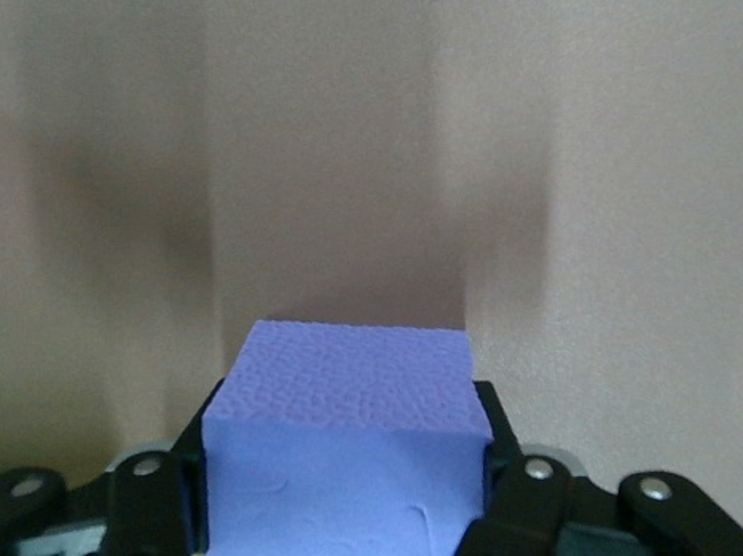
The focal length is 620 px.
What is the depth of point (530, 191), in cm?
17.1
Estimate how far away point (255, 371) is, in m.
0.142
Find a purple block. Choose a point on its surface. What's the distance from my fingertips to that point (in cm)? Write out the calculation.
Where the fingertips would meet: at (355, 433), depth ~ 16.4 cm
Purple block: at (348, 432), depth ~ 12.1 cm
Forward = object depth - fingertip depth = 12.1 - 16.4 = -4.3 cm
Right of the fingertips ~ 0.1 cm
Down from the fingertips ~ -1.6 cm
Straight-line distance = sqrt(forward**2 + right**2 + down**2) = sqrt((-4.3)**2 + 0.1**2 + (-1.6)**2) = 4.6 cm
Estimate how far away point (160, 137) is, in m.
0.171
